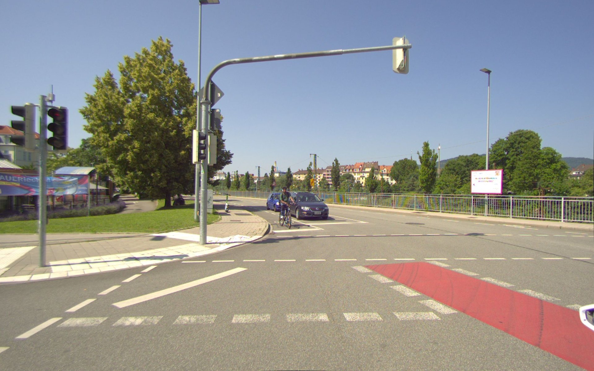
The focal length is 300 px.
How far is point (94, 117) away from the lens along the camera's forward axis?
2227 centimetres

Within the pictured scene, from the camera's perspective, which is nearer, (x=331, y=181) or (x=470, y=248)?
(x=470, y=248)

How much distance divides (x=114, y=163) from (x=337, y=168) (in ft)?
78.5

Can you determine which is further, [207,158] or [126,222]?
[126,222]

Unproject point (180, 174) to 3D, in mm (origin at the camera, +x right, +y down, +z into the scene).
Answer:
(-8682, -947, 22207)

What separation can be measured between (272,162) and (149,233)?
4835 cm

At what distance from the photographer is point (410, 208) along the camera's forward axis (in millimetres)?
23350

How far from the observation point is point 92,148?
4348cm

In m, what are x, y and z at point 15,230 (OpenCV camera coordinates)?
(-8.86, 1.29, 9.50)

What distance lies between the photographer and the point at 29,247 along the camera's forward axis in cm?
696

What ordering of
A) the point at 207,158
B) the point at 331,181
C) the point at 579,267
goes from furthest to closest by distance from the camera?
the point at 331,181, the point at 207,158, the point at 579,267

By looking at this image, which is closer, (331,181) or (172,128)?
(172,128)

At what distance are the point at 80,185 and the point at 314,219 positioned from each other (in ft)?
41.9

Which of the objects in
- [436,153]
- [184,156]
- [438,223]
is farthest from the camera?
[436,153]

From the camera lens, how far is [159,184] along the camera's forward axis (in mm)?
21692

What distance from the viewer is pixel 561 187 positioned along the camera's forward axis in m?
77.4

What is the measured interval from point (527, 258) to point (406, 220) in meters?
8.54

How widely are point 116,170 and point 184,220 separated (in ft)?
45.9

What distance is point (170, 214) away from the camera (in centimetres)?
1439

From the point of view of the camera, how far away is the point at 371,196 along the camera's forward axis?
31.9 metres

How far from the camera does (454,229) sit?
454 inches

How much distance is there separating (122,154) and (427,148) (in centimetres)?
2320

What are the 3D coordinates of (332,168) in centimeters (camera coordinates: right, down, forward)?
(408, -234, 3786)
